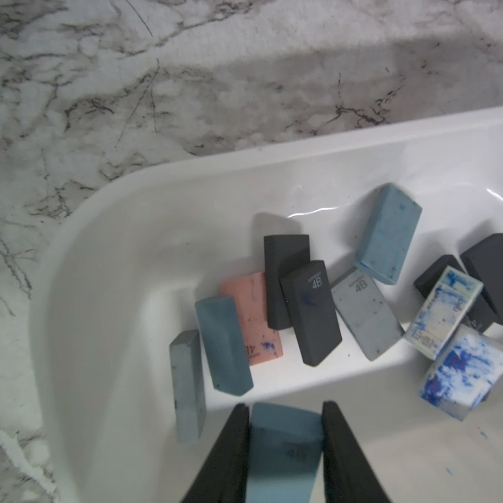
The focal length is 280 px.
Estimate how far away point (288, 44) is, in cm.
14.8
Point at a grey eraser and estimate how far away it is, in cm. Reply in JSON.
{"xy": [185, 348], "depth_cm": 12.7}
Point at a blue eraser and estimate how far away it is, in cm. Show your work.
Pixel: (381, 252)
Edge pixels: (372, 277), (404, 193)
Size in the image = sqrt((404 - 372)^2 + (277 - 193)^2) = 90 px
True size ≈ 4.4 cm
Distance = focal length * true size / size in the image = 280 * 4.4 / 90 = 13.7 cm
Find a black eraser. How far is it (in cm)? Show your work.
Pixel: (306, 285)
Edge pixels: (300, 267), (325, 357)
Size in the image = sqrt((325 - 300)^2 + (357 - 267)^2) = 93 px
True size ≈ 4.3 cm
Distance = focal length * true size / size in the image = 280 * 4.3 / 93 = 12.9 cm
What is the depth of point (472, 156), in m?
0.139
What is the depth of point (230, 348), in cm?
13.0
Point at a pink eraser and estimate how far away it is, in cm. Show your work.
Pixel: (244, 287)
Edge pixels: (240, 276), (260, 362)
Size in the image = sqrt((260 - 240)^2 + (362 - 276)^2) = 88 px
True size ≈ 4.2 cm
Distance = focal length * true size / size in the image = 280 * 4.2 / 88 = 13.4 cm
